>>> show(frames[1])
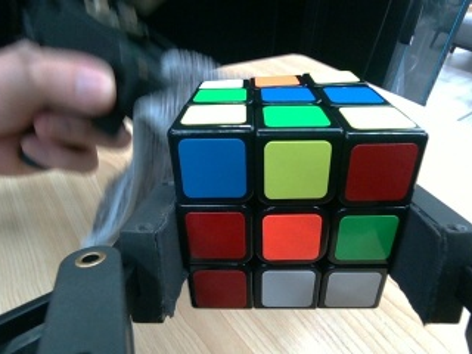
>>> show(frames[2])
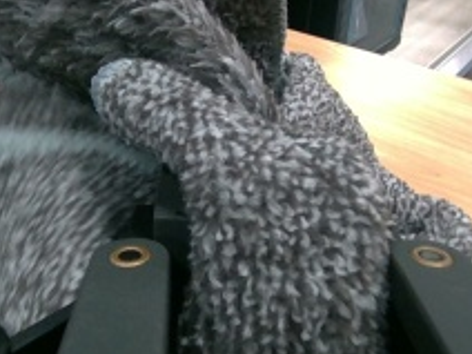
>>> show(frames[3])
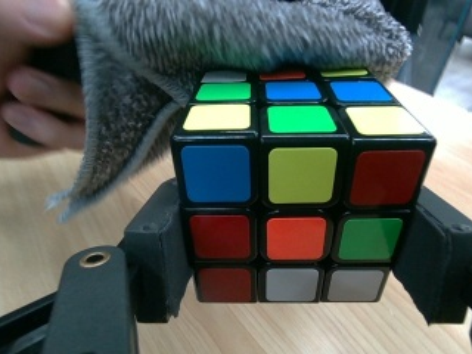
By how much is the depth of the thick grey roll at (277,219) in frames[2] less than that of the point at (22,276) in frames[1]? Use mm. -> 164 mm
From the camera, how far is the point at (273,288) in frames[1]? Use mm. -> 87 mm
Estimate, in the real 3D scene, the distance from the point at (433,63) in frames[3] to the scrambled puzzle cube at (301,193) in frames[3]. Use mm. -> 1985 mm
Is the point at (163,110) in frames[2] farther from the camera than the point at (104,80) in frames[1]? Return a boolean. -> False
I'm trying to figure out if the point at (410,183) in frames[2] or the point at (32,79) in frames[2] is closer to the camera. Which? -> The point at (32,79) in frames[2]
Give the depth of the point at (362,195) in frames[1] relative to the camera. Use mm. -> 73 mm
